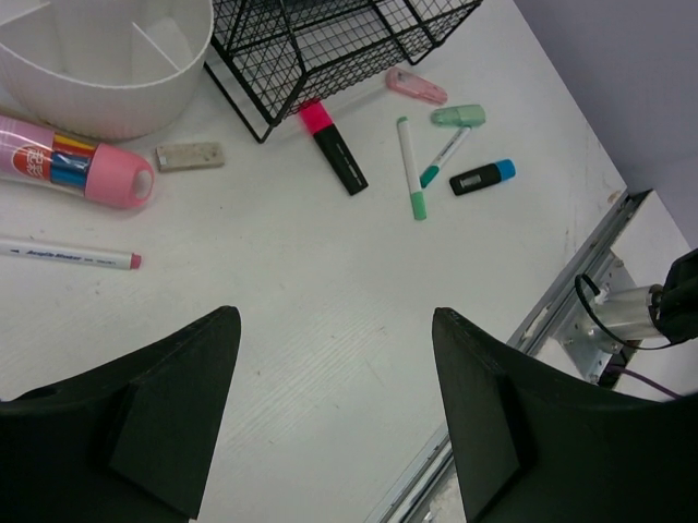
Which of the two, the pink-capped tube seen at [76, 168] or the eraser seen at [188, 156], is further from the camera?
A) the eraser
B) the pink-capped tube
A
Based on this photo, what's the distance between the desk seen at [328, 295] and the pink-capped tube seen at [76, 168]?
A) 22.4 cm
B) 32.2 cm
A
how much behind the spot at [372, 416] is the metal rail seen at [567, 295]
A) 54.6 cm
B) 16.9 cm
C) 30.3 cm
D) 98.1 cm
B
Depth to the spot at [92, 465], please.
A) 4.5 cm
B) 6.7 cm
B
I'm checking: the desk seen at [328, 295] further than 80 cm from the camera?
A) Yes
B) No
B
how far between the eraser seen at [188, 156] and the spot at [205, 375]
A) 29.0 cm
B) 13.6 cm
A
Work out whether the spot at [541, 503] or the spot at [350, 281] is the more distant one.
A) the spot at [350, 281]
B) the spot at [541, 503]
A
